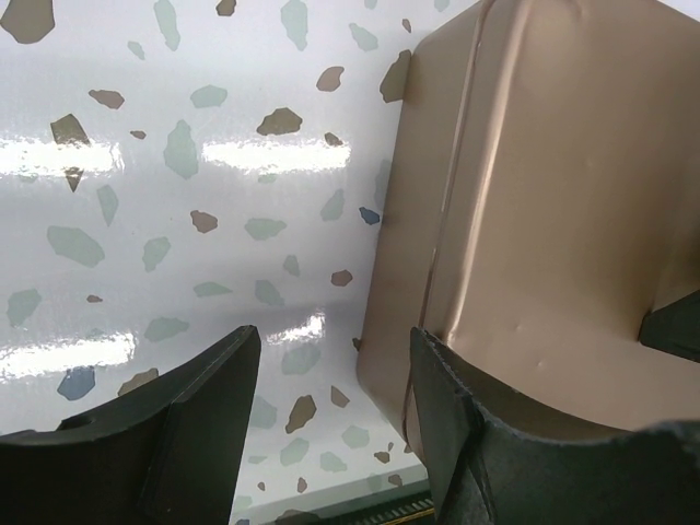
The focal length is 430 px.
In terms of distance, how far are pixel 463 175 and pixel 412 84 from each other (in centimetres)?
6.6

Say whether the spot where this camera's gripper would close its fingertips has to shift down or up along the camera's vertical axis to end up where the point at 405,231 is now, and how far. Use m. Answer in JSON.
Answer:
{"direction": "up", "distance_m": 0.039}

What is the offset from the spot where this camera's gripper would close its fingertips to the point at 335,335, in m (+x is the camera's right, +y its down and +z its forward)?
(-0.002, 0.009, 0.055)

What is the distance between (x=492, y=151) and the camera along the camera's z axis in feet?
0.440

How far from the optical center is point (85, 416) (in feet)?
0.250

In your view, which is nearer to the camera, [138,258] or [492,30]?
[492,30]

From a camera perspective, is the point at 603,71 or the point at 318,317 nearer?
the point at 603,71

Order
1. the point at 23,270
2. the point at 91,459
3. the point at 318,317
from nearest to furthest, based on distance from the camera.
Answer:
1. the point at 91,459
2. the point at 23,270
3. the point at 318,317

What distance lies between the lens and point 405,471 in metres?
0.230

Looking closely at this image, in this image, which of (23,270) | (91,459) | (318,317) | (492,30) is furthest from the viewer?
(318,317)

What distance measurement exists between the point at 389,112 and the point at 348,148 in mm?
26

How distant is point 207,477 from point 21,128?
0.460ft

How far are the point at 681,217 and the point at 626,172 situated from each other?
3.8 cm

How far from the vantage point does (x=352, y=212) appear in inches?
7.72

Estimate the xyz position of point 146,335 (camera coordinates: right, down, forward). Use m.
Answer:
(-0.087, 0.029, 0.175)

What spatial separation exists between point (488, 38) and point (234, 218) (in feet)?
0.380

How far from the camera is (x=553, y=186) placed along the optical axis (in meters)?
0.144

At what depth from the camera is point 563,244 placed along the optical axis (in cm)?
15.1

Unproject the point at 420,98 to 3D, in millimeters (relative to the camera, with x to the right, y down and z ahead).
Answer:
(26, -70, 177)

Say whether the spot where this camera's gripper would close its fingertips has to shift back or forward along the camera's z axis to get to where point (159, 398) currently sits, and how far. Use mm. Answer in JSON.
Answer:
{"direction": "back", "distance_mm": 64}

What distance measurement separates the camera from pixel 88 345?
0.169 m

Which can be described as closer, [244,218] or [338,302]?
[244,218]

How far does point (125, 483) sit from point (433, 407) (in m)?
0.072

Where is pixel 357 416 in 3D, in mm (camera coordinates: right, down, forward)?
(0, 76, 215)

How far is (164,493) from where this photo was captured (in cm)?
7.4

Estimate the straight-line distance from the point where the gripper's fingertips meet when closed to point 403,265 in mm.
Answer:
45

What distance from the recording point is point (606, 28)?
137 millimetres
